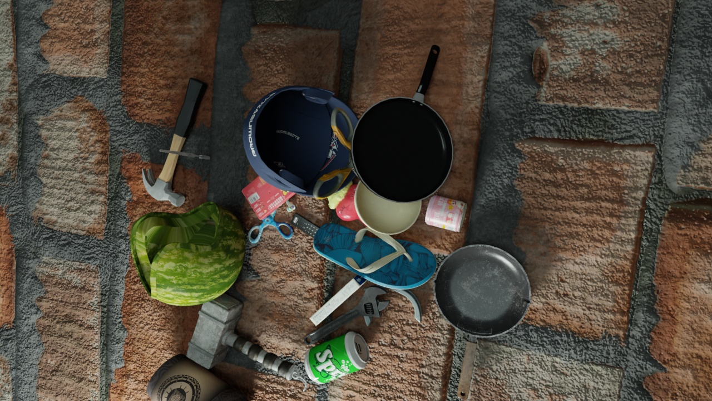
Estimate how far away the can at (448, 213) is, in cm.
110.3
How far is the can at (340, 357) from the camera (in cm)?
120.2
